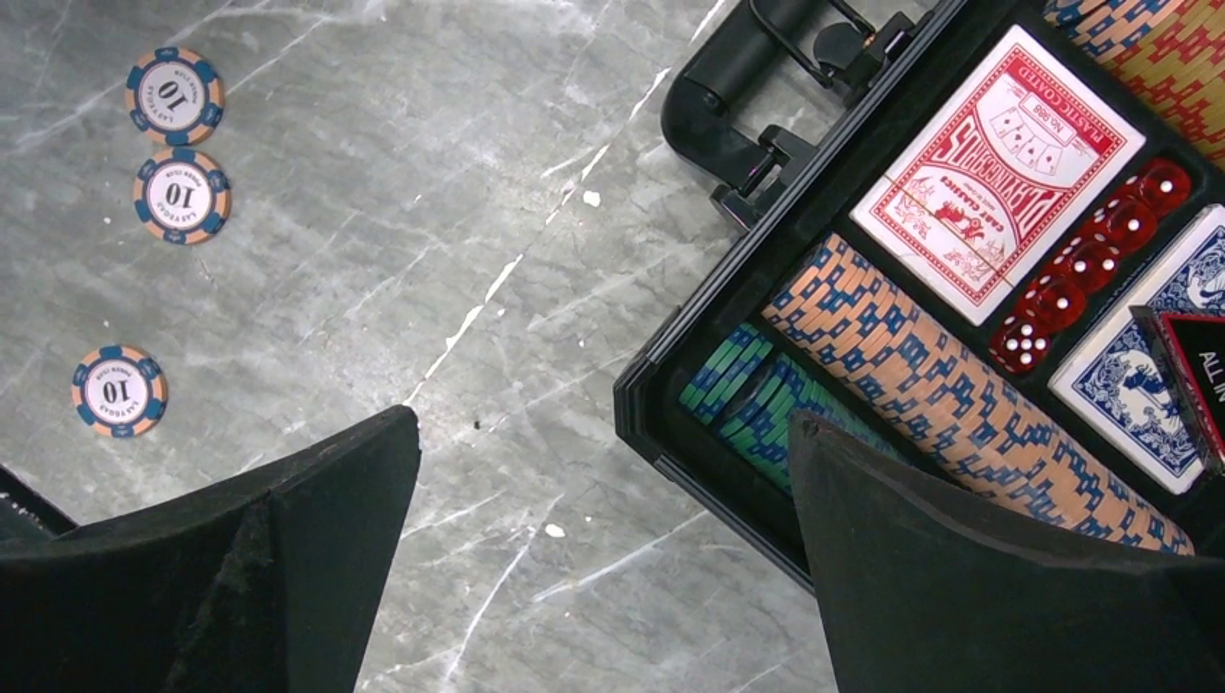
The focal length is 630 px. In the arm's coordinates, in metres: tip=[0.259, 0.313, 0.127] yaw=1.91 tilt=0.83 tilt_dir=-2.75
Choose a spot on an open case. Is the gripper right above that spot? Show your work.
Open case: pixel (647, 417)
Going straight down, the gripper lands at: (617, 391)
Gap right in the image: about 0.011 m
Gap up in the image: about -0.009 m
Image right, in the arm's axes = (cos(yaw), sin(yaw)) = (cos(1.91), sin(1.91)) = (-0.333, 0.943)
Image up, in the arm's axes = (-sin(yaw), cos(yaw)) = (-0.943, -0.333)
Move = gap right * image right + gap up * image up = 0.011 * (-0.333, 0.943) + (-0.009) * (-0.943, -0.333) = (0.005, 0.013) m
New position = tip + move = (0.259, 0.313) + (0.005, 0.013) = (0.264, 0.326) m
Length of the move = sqrt(0.005^2 + 0.013^2) = 0.014 m
Lined up (within 0.02 m)? 0.014 < 0.02, so yes
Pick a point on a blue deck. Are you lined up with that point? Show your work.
Blue deck: pixel (1141, 347)
Going straight down, the gripper lands at: (617, 391)
Gap right in the image: about 0.196 m
Gap up in the image: about 0.016 m
Image right, in the arm's axes = (cos(yaw), sin(yaw)) = (cos(1.91), sin(1.91)) = (-0.333, 0.943)
Image up, in the arm's axes = (-sin(yaw), cos(yaw)) = (-0.943, -0.333)
Move = gap right * image right + gap up * image up = 0.196 * (-0.333, 0.943) + 0.016 * (-0.943, -0.333) = (-0.080, 0.179) m
New position = tip + move = (0.259, 0.313) + (-0.080, 0.179) = (0.179, 0.492) m
Length of the move = sqrt((-0.080)^2 + 0.179^2) = 0.196 m
Lined up (within 0.02 m)? 0.196 >= 0.02, so no
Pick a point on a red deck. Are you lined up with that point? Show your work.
Red deck: pixel (997, 173)
Going straight down, the gripper lands at: (617, 391)
Gap right in the image: about 0.139 m
Gap up in the image: about 0.079 m
Image right, in the arm's axes = (cos(yaw), sin(yaw)) = (cos(1.91), sin(1.91)) = (-0.333, 0.943)
Image up, in the arm's axes = (-sin(yaw), cos(yaw)) = (-0.943, -0.333)
Move = gap right * image right + gap up * image up = 0.139 * (-0.333, 0.943) + 0.079 * (-0.943, -0.333) = (-0.121, 0.105) m
New position = tip + move = (0.259, 0.313) + (-0.121, 0.105) = (0.138, 0.418) m
Length of the move = sqrt((-0.121)^2 + 0.105^2) = 0.160 m
Lined up (within 0.02 m)? 0.160 >= 0.02, so no
